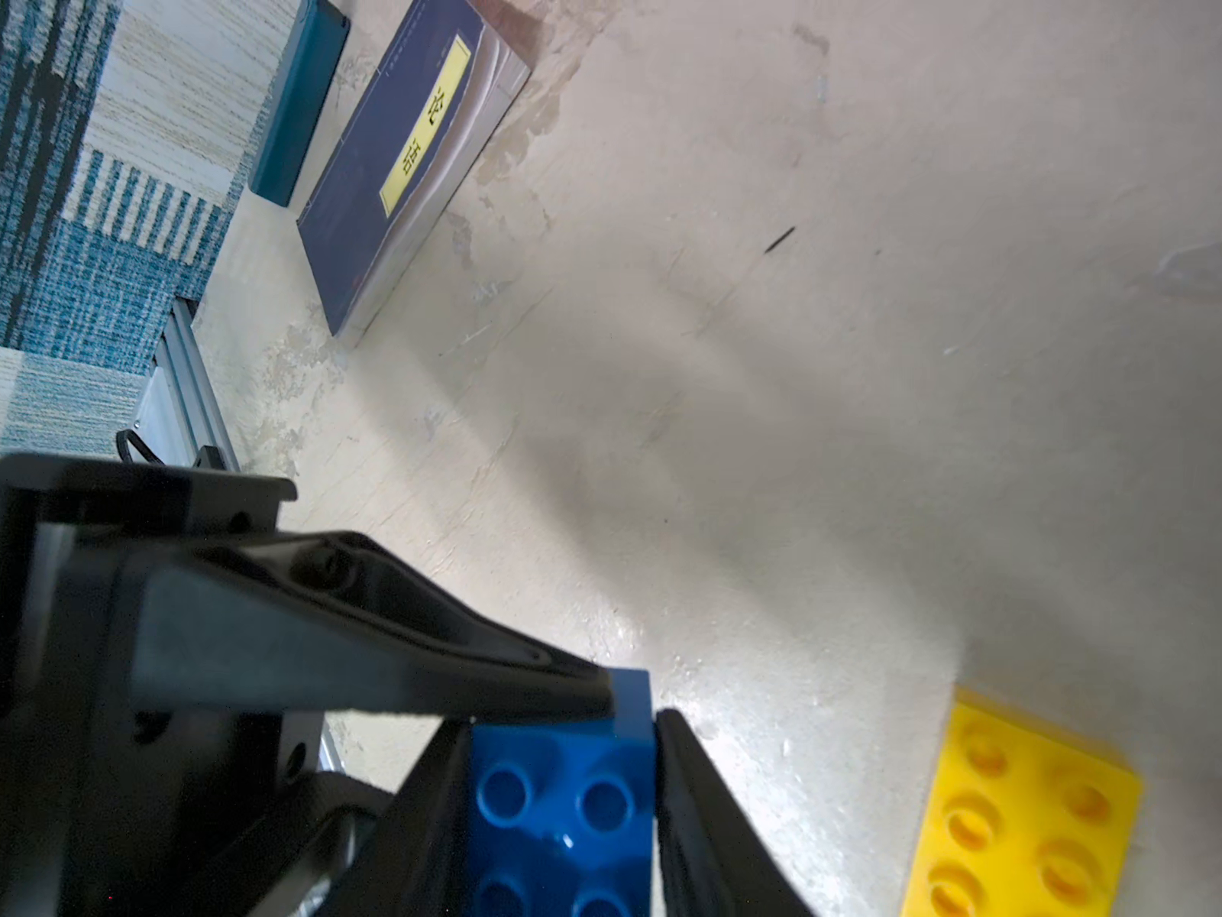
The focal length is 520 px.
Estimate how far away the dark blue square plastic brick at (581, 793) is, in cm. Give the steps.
Actual size ≈ 2.9 cm
Edge pixels: (471, 793), (654, 793)
Size in pixels = 654 - 471 = 183 px
Distance from the camera = focal length × actual size / size in pixels = 520 × 2.9 / 183 = 8.2 cm
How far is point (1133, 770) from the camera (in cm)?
11.9
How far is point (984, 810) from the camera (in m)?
0.118
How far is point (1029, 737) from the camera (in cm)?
11.6
